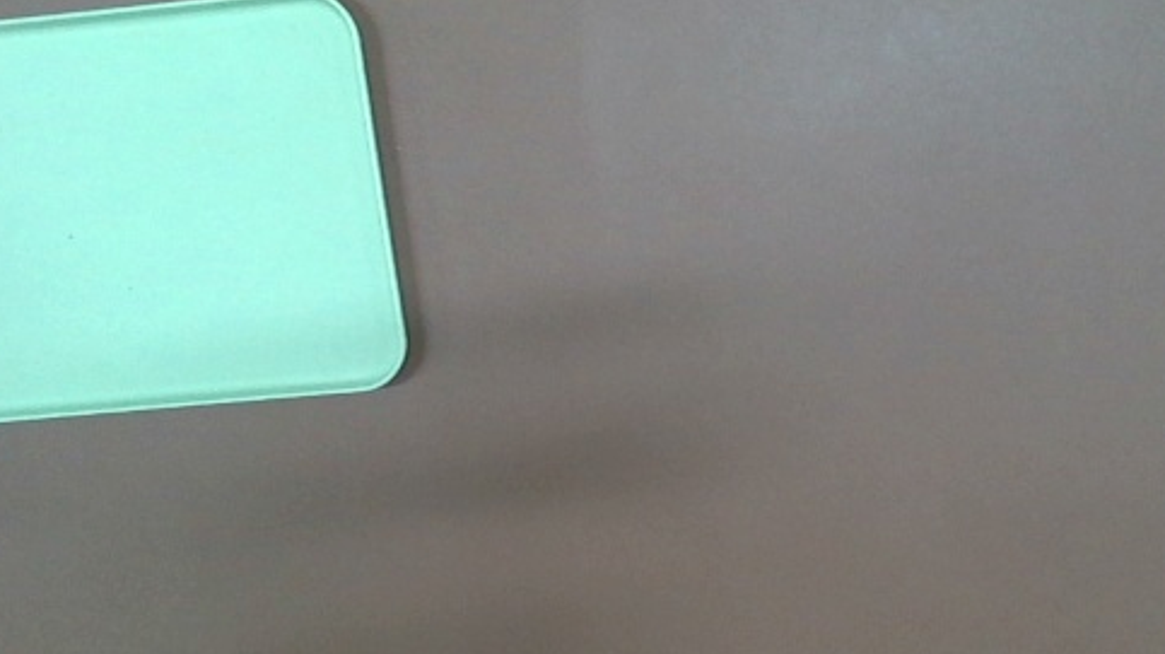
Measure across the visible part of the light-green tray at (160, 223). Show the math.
True size ≈ 26.9 cm
Opposite edges: (135, 8), (169, 407)
Size in the image = √((169 - 135)² + (407 - 8)²) = 400 px
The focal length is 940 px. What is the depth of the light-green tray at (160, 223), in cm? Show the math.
Depth = focal length × true size / size in the image = 940 × 26.9 / 400 = 63.2 cm
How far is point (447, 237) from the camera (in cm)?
63.0
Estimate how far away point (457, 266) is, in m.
0.634
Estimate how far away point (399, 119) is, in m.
0.615
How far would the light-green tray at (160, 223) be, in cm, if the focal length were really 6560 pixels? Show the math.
Depth = focal length × true size / size in the image = 6560 × 26.9 / 400 = 441.2 cm
